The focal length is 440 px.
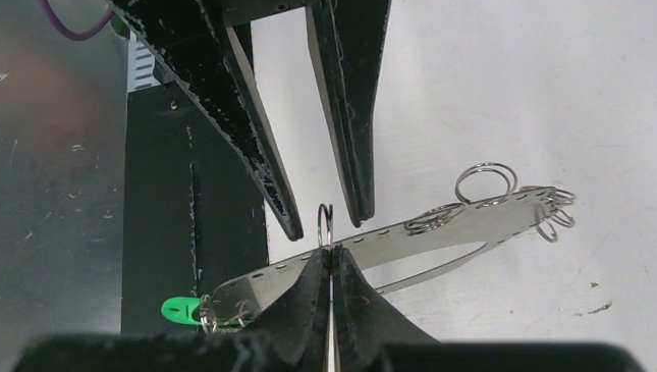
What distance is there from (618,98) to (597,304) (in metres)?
0.160

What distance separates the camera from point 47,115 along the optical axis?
0.436m

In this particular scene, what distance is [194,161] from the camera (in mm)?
387

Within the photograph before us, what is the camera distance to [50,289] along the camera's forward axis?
37.4cm

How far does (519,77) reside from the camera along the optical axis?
1.171 ft

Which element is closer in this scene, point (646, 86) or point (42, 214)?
point (646, 86)

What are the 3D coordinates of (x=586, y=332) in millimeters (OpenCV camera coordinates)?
(174, 99, 289)

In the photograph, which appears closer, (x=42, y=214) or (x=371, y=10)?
(x=371, y=10)

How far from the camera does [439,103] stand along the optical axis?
36.3cm

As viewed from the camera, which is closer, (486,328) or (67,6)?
(486,328)

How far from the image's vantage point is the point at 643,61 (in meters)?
0.342

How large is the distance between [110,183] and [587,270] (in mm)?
394

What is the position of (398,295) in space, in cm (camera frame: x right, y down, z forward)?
(5.2, 8.0, 31.9)

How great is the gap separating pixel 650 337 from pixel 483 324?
10.7 centimetres

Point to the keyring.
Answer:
(431, 221)

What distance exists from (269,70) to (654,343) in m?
0.362

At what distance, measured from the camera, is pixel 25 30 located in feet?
1.571

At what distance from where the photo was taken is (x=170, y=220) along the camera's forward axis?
373 mm
